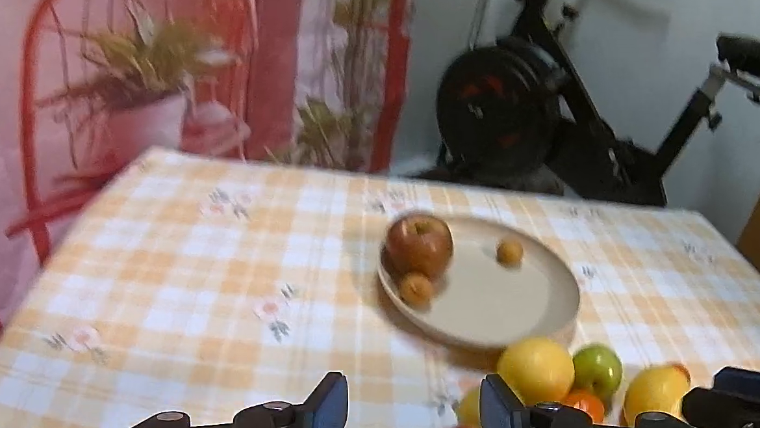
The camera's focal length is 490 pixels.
### How do I get the red apple at column 419, row 241 to the location of the yellow lemon at column 534, row 367? Answer in camera directions: left/right, up/down, forward/back. (in cm) Roughly is fine.
8 cm to the right, then 9 cm down, then 9 cm back.

### To head to the red apple at column 419, row 241, should the exercise bike at column 505, row 129 move down or up in the image?
Down.

### With fingers that open to 2.6 cm, is the red apple at column 419, row 241 narrow enough for the gripper to close around it? Write 1 for yes and 0 for no.
0

### Depth relative to the camera, the yellow lemon at column 534, row 367 vs the exercise bike at column 505, row 129: closer or farther?
Closer.

### Down or up in the picture: which way must the beige plate at column 484, row 306 go to end up at the red apple at column 419, row 241?
Up.

### What is the depth of the exercise bike at column 505, row 129 relative to the beige plate at column 484, row 306, as seen from the camera: farther or closer?
Farther.

